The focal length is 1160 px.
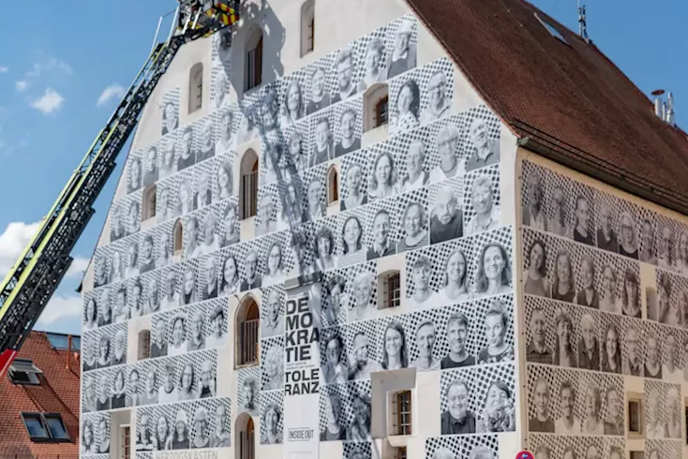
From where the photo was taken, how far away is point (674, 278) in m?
26.8

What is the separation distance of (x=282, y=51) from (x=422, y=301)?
8419mm

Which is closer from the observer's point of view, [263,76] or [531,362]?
[531,362]

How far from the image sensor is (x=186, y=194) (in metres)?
31.6

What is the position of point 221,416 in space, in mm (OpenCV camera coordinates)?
(-3073, 4696, 29053)

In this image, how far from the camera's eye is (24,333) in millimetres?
26812

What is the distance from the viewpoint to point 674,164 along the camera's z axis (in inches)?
1255

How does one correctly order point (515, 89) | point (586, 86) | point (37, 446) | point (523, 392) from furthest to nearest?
point (37, 446)
point (586, 86)
point (515, 89)
point (523, 392)

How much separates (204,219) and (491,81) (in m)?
9.50

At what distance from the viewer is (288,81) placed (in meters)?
28.5

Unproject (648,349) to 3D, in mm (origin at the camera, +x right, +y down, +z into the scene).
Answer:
(6681, 2646, 25485)

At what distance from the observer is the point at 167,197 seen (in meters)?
32.3

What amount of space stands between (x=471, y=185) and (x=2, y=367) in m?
11.4

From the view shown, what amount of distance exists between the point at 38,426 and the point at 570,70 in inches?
944

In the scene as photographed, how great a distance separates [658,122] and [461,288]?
1668 centimetres

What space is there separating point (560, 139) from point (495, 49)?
4.19 m

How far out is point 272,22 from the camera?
29.4 m

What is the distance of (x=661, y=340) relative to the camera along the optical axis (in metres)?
26.0

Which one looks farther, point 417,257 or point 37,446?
point 37,446

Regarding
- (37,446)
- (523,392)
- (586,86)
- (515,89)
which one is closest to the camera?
(523,392)

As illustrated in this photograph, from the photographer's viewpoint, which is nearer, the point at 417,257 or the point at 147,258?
the point at 417,257

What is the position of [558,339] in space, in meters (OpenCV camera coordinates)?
(4.17, 2.15, 22.61)

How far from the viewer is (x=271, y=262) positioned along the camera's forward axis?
28.0m
